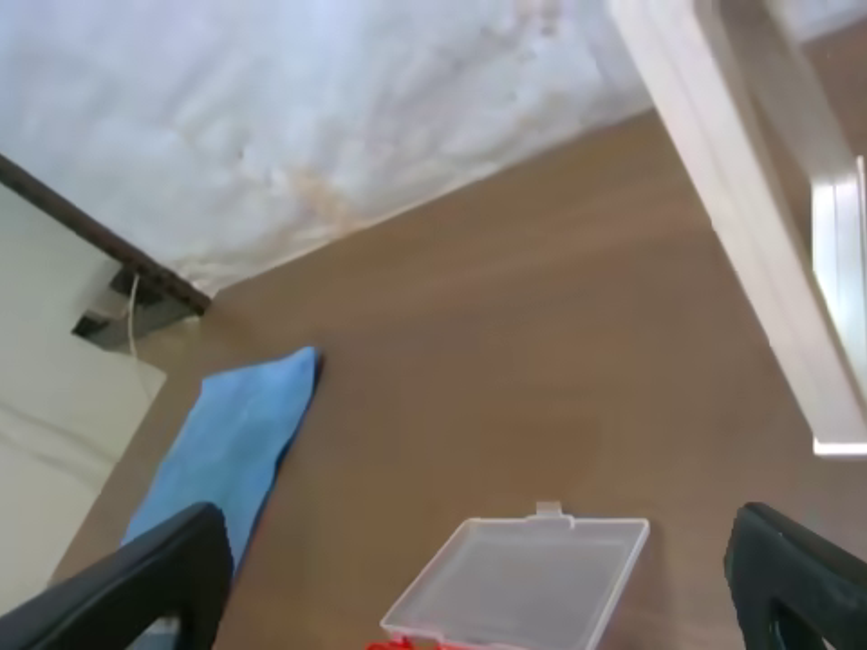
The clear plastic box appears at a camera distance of 30.3 centimetres.
